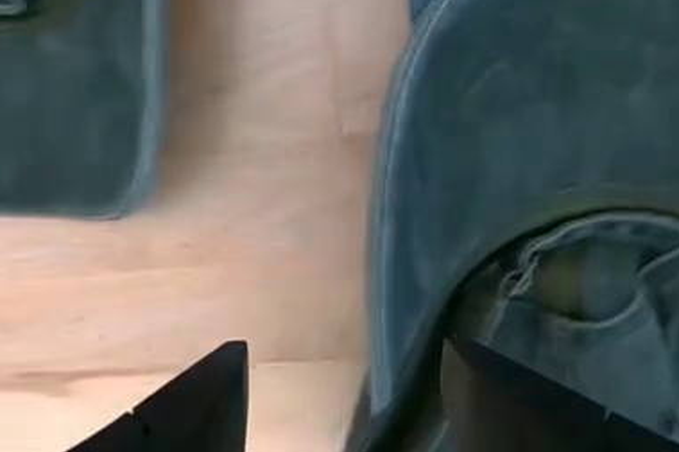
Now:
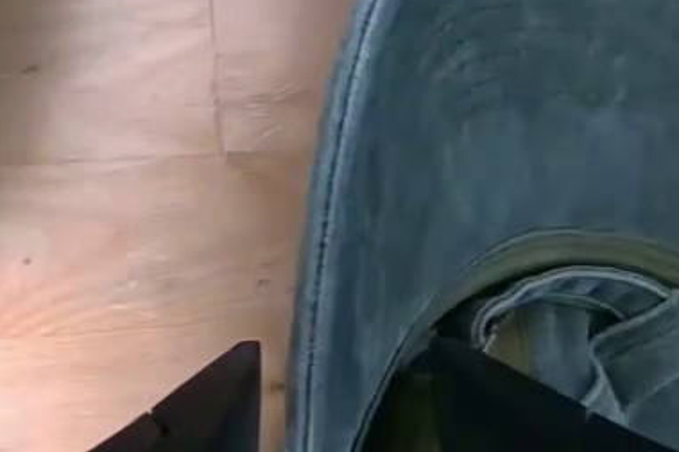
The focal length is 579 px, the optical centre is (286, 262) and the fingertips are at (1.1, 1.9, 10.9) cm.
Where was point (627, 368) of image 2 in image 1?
[669, 292]
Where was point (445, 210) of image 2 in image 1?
[487, 177]
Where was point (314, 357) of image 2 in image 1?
[381, 283]
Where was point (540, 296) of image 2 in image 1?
[586, 235]
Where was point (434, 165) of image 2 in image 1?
[476, 147]
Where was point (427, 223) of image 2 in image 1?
[472, 187]
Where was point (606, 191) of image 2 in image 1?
[637, 153]
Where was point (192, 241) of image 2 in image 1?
[321, 198]
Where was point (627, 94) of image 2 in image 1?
[657, 73]
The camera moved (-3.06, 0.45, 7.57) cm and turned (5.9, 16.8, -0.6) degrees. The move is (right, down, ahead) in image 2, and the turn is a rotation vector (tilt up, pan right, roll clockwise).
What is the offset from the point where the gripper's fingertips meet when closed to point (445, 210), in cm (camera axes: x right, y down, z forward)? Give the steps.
Match in image 1: (487, 177)
Lens distortion: small
Without the rotation = (487, 177) rotated by (-5.9, -16.8, 0.6) degrees = (309, 242)
Disparity in x = 309 - 445 = -136 px
Pixels from centre = 309 - 286 = 23 px
Depth = (focal length * move right - pixels from centre * move ahead) / disparity = (579 * (-3.06) - 23 * 7.57) / (-136) = (-1771.74 - 174.11) / (-136) = -1945.85 / (-136) = 14.3 cm
Right of the camera = (x - centre x) * depth / focal length = (445 - 286) * 14.3 / 579 = 3.9 cm
Down from the camera = (y - centre y) * depth / focal length = (210 - 262) * 14.3 / 579 = -1.3 cm
From the fingertips = (right, down, depth) - fingertips = (3.9, -1.3, 14.3) - (1.1, 1.9, 10.9) = (2.8, -3.2, 3.4) cm
Would closing now pinch that exact spot? no
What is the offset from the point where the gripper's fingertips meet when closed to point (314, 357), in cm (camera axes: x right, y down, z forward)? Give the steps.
Match in image 1: (381, 283)
Lens distortion: small
Without the rotation = (381, 283) rotated by (-5.9, -16.8, 0.6) degrees = (209, 343)
Disparity in x = 209 - 314 = -105 px
Pixels from centre = 209 - 286 = -77 px
Depth = (focal length * move right - pixels from centre * move ahead) / disparity = (579 * (-3.06) - (-77) * 7.57) / (-105) = (-1771.74 - (-582.89)) / (-105) = -1188.85 / (-105) = 11.3 cm
Right of the camera = (x - centre x) * depth / focal length = (314 - 286) * 11.3 / 579 = 0.5 cm
Down from the camera = (y - centre y) * depth / focal length = (357 - 262) * 11.3 / 579 = 1.9 cm
From the fingertips = (right, down, depth) - fingertips = (0.5, 1.9, 11.3) - (1.1, 1.9, 10.9) = (-0.6, 0.0, 0.4) cm
Would closing now pinch that exact spot? yes
